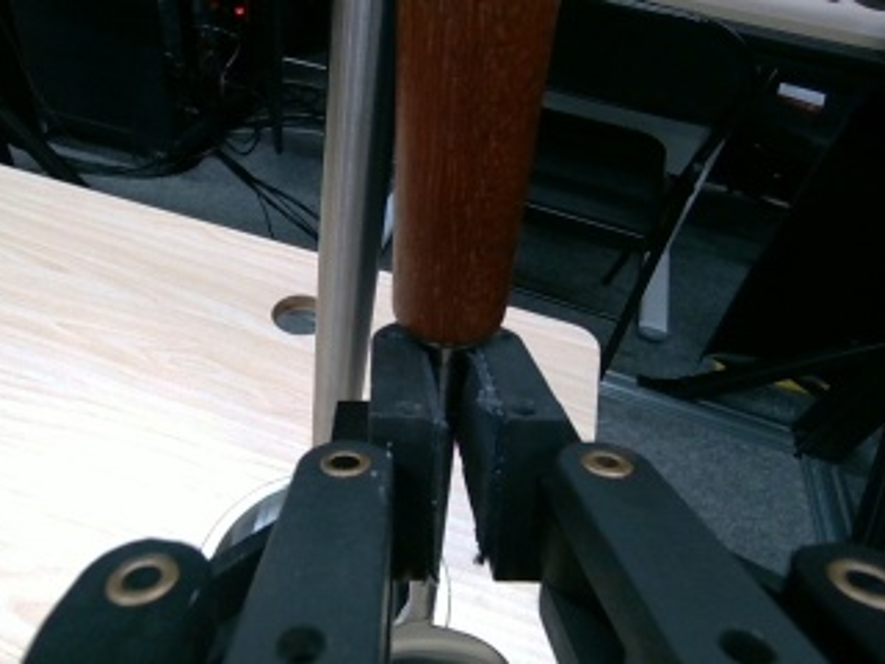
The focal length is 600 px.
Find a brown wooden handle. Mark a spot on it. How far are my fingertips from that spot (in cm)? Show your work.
Where the fingertips would meet: at (436, 377), depth ≈ 11.2 cm
Brown wooden handle: at (474, 42), depth ≈ 7.2 cm
Ahead = object depth − fingertip depth = 7.2 − 11.2 = -4.0 cm
Right of the fingertips ≈ 0.1 cm
Down from the fingertips ≈ -4.3 cm
Distance = √(ahead² + right² + down²) = √((-4.0)² + 0.1² + (-4.3)²) = 5.9 cm
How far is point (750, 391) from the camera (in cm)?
144.0
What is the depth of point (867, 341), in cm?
119.6
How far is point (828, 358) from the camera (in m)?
1.213
